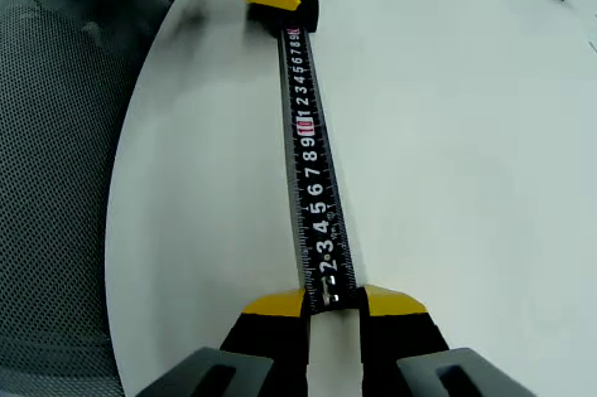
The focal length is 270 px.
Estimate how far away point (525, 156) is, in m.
0.150
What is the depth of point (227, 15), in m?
0.234
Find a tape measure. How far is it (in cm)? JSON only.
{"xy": [321, 237], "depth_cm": 12.5}
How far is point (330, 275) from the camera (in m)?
0.116
